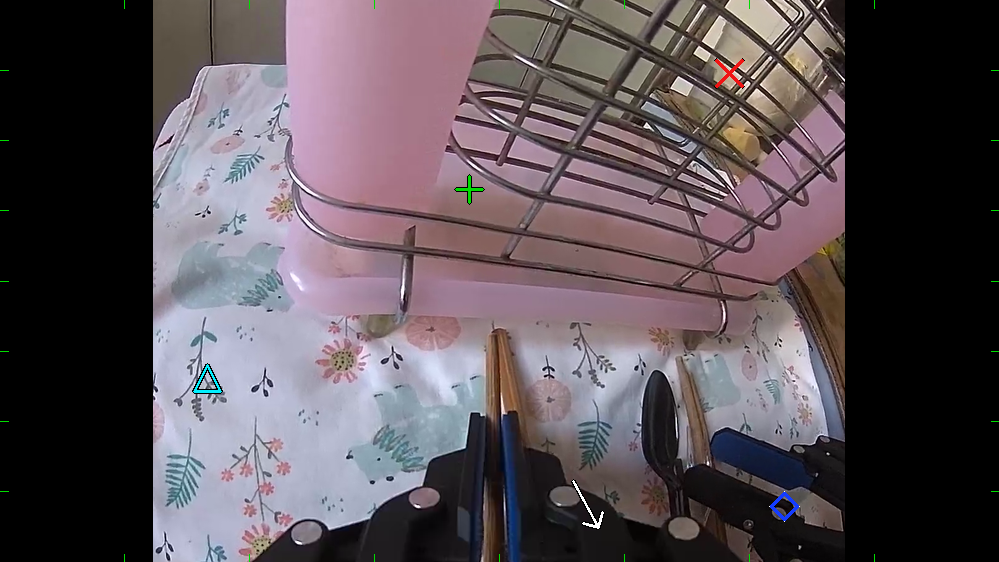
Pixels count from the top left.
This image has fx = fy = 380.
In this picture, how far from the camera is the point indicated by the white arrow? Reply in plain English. Maybe 6.3 cm.
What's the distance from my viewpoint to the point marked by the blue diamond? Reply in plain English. Estimated at 10.1 cm.
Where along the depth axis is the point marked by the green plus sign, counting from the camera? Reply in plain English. The camera is 17.2 cm from the point marked by the green plus sign.
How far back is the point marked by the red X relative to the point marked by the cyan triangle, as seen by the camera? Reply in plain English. That's about 23.5 cm.
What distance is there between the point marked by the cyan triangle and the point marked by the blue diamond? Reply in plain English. approx 24.1 cm
